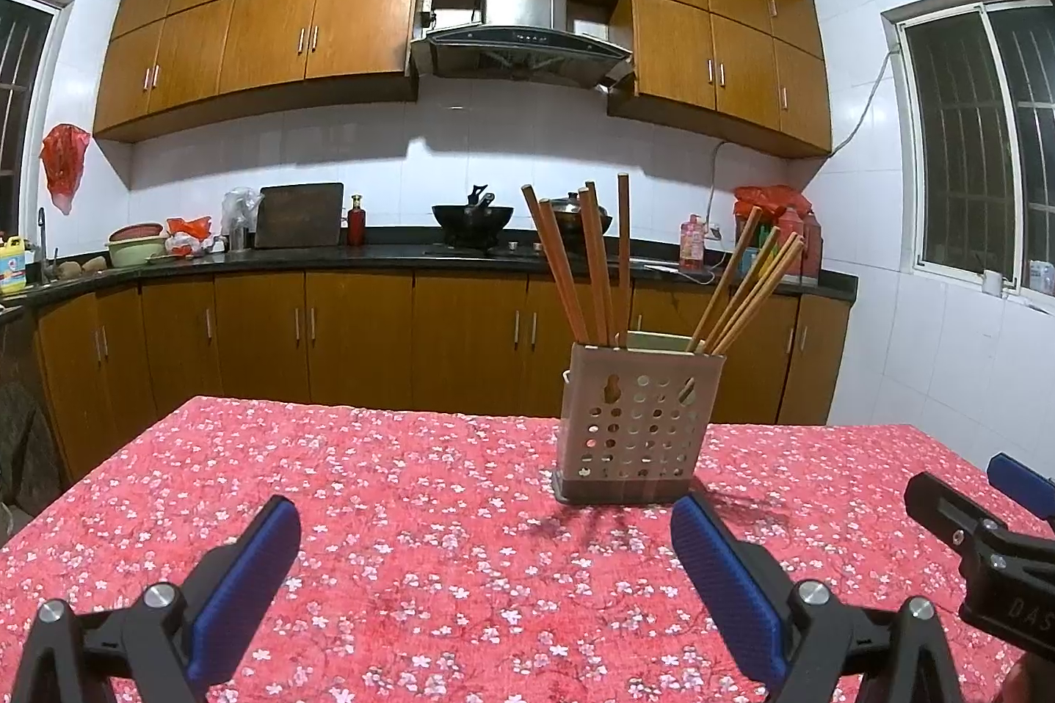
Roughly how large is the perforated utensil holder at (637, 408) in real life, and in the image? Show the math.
True size: about 15.5 cm
Opposite edges: (630, 504), (647, 332)
Size in the image = sqrt((647 - 630)^2 + (504 - 332)^2) = 173 px
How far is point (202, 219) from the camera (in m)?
1.78
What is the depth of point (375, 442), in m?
0.47
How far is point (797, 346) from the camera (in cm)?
159.4
